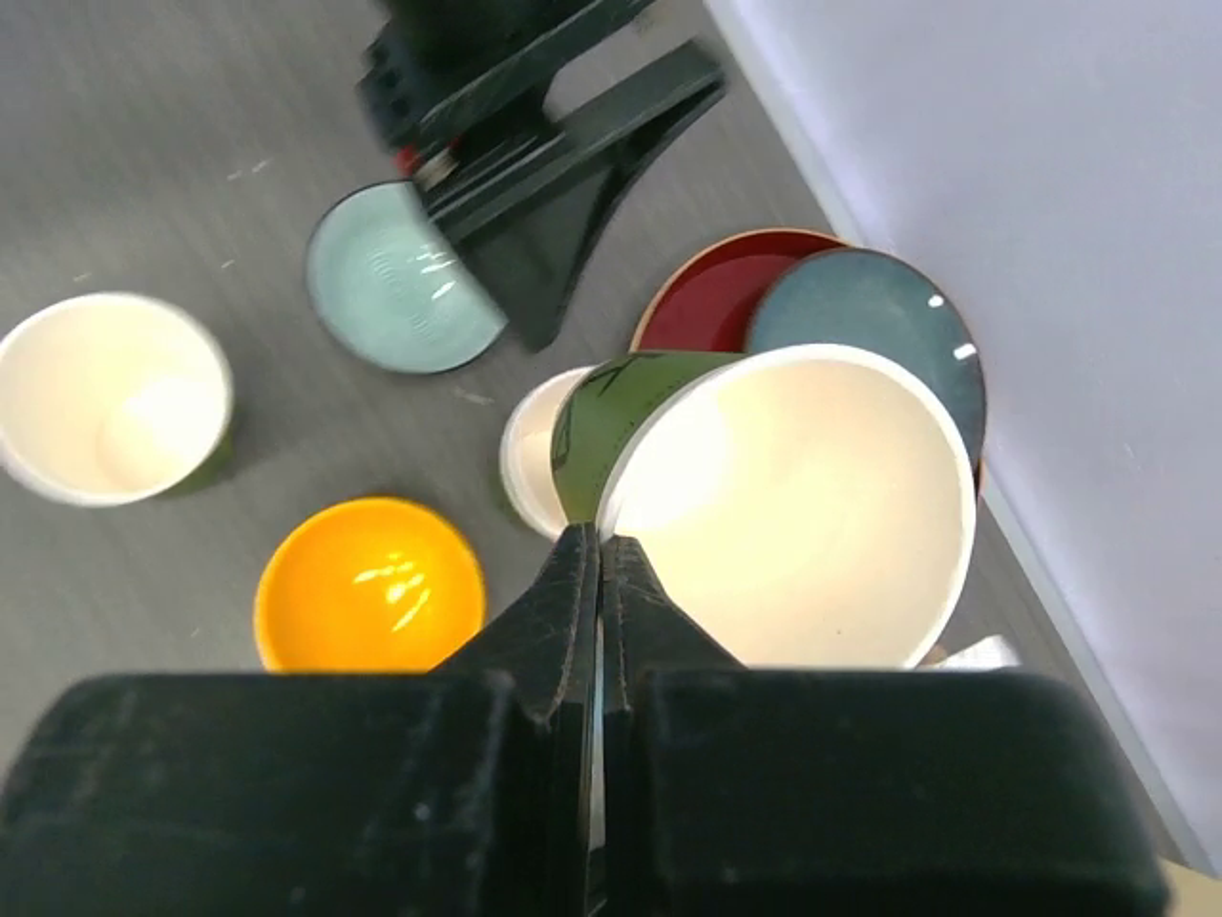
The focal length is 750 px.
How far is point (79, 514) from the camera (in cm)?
39.0
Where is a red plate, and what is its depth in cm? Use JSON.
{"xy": [701, 310], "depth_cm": 53.5}
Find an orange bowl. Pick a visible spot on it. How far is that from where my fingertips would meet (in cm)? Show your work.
Where the fingertips would meet: pixel (599, 548), depth ≈ 14.9 cm
Orange bowl: pixel (371, 587), depth ≈ 41.4 cm
Ahead = object depth − fingertip depth = 41.4 − 14.9 = 26.5 cm
Right of the fingertips ≈ -13.2 cm
Down from the fingertips ≈ 5.4 cm
Total distance = √(ahead² + right² + down²) = √(26.5² + (-13.2)² + 5.4²) = 30.1 cm
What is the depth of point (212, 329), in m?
0.425
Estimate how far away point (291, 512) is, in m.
0.425
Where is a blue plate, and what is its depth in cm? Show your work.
Pixel: (392, 291)
Edge pixels: (334, 206), (448, 369)
Apparent span = √((448 − 334)² + (369 − 206)²) = 199 px
Actual span ≈ 10.8 cm
Depth = focal length × actual span ÷ apparent span = 750 × 10.8 ÷ 199 = 40.7 cm
